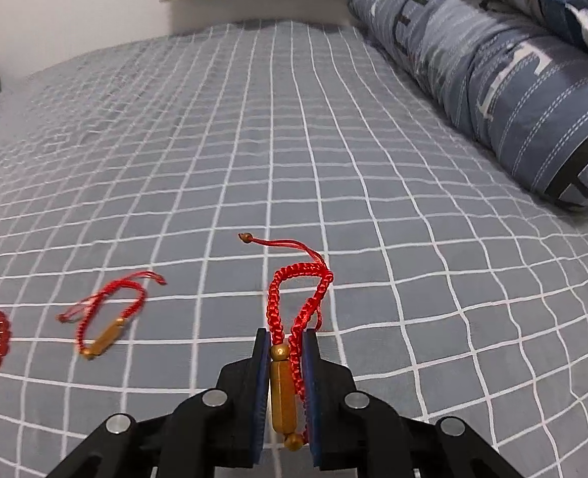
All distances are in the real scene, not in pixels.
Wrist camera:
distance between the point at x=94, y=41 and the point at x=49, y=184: 83 centimeters
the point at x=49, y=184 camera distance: 35 centimeters
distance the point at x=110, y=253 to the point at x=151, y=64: 70 centimeters
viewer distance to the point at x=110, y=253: 26 centimeters
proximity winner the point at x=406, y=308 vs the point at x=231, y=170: the point at x=406, y=308
